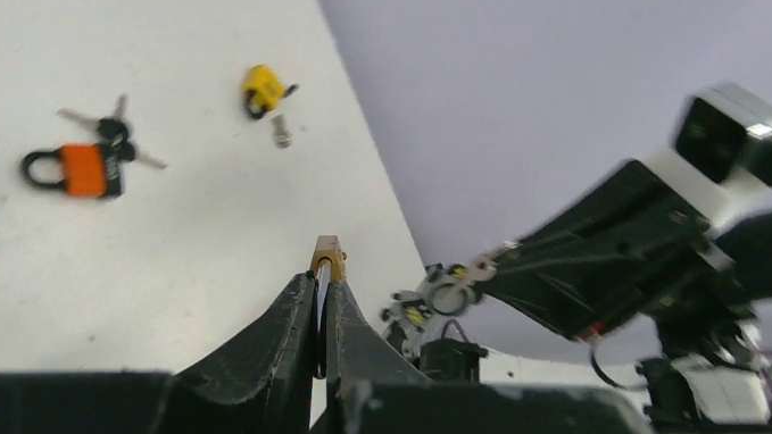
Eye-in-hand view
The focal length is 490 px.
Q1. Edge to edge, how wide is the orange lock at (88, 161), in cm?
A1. 4.2 cm

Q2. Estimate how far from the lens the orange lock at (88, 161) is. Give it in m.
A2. 0.397 m

